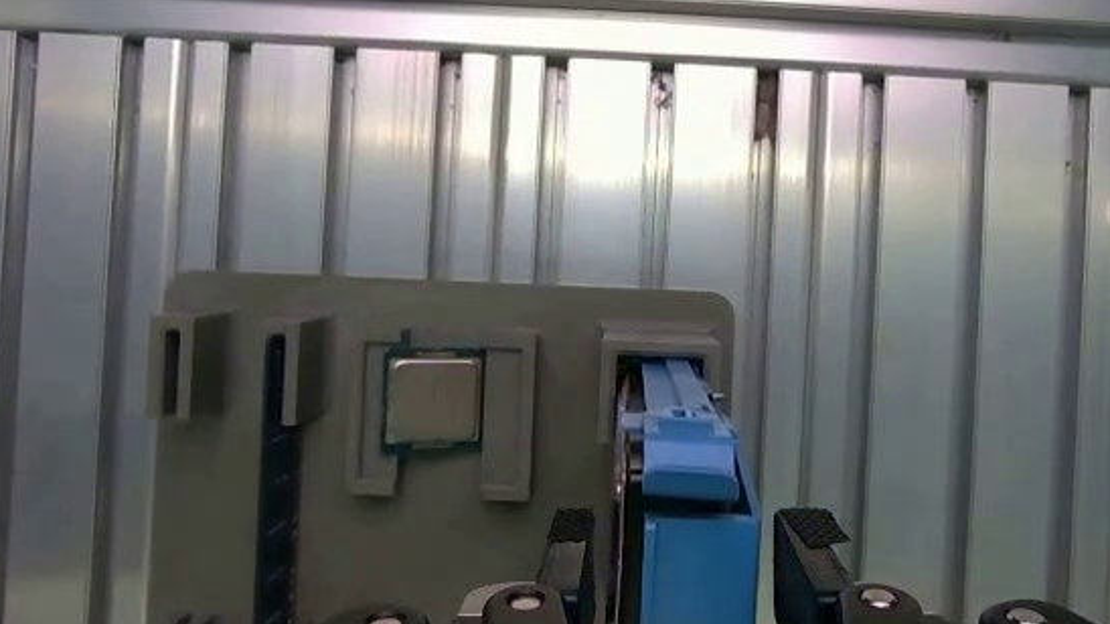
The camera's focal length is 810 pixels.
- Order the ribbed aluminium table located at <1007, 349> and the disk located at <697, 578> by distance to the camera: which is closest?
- The disk.
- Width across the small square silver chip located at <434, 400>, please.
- 3.2 cm.
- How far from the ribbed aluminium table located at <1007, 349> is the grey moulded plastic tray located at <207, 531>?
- 30.5 cm.
